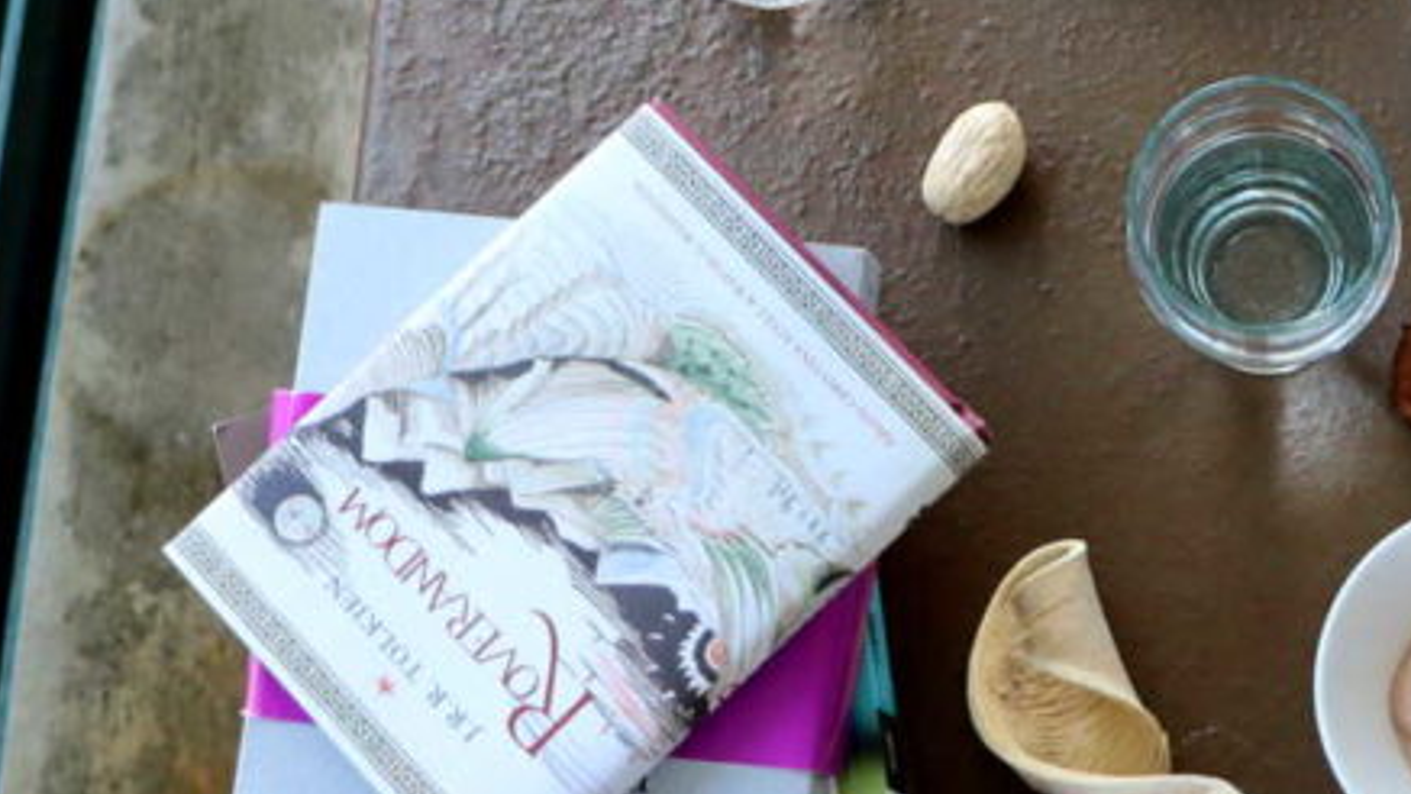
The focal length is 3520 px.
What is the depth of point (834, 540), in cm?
80.5
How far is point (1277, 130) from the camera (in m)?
0.890
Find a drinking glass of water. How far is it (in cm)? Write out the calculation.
Pixel: (1260, 224)
Edges: (1222, 79), (1299, 369)
Apparent size = √((1299 - 1222)² + (369 - 79)²) = 300 px
True size ≈ 7.6 cm
Distance from the camera = focal length · true size / apparent size = 3520 · 7.6 / 300 = 89.2 cm
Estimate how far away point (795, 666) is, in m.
0.819
